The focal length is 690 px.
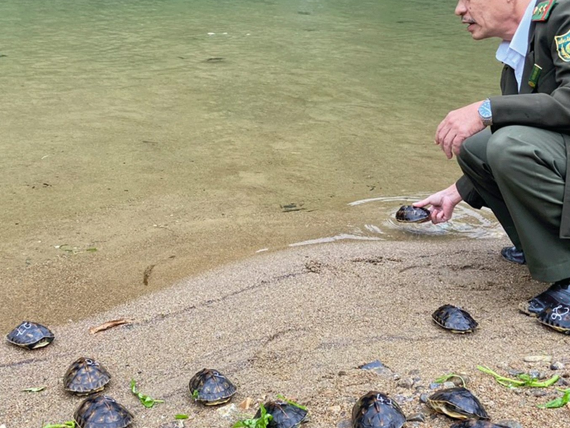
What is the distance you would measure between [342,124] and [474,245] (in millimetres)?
2453

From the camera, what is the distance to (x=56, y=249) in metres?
3.98

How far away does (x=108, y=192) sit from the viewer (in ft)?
15.5

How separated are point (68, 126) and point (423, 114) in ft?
10.9

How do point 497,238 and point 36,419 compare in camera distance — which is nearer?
point 36,419

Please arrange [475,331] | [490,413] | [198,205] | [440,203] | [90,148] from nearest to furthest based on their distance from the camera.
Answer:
[490,413] < [475,331] < [440,203] < [198,205] < [90,148]

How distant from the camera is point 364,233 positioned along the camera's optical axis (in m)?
4.32

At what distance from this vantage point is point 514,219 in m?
3.13

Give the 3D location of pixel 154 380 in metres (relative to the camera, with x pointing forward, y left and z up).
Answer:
(2.84, 0.53, -0.67)

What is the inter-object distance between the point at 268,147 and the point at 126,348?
2.89 metres

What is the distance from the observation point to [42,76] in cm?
750

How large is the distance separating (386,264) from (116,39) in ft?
23.2

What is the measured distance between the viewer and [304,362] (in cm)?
287

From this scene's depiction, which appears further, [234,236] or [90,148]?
[90,148]

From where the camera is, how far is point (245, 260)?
3.94 metres

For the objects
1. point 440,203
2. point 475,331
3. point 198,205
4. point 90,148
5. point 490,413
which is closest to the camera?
point 490,413

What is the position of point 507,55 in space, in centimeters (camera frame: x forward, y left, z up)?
(316, -102, 73)

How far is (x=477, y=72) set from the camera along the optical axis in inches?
334

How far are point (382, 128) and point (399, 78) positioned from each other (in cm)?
202

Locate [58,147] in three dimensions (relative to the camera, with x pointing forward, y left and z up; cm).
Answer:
(545, 180, 53)

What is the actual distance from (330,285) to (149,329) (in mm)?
947

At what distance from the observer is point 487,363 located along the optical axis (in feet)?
8.97

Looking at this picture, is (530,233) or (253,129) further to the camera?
(253,129)
